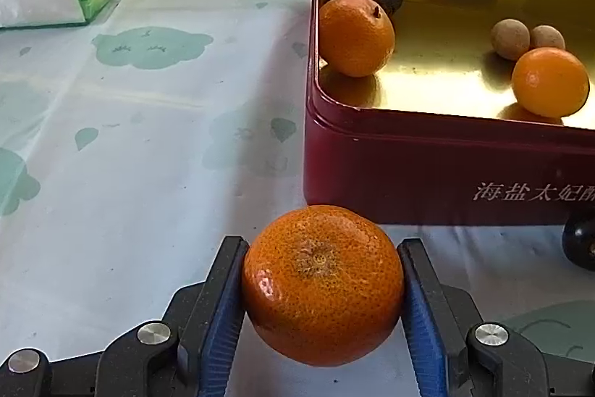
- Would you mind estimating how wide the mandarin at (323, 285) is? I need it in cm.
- Best guess: 3.8 cm.
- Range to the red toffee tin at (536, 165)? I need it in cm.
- About 13.8 cm.
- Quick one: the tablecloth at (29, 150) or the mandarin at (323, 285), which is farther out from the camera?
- The tablecloth is deeper.
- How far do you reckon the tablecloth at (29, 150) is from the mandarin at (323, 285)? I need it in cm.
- Looks like 15.7 cm.
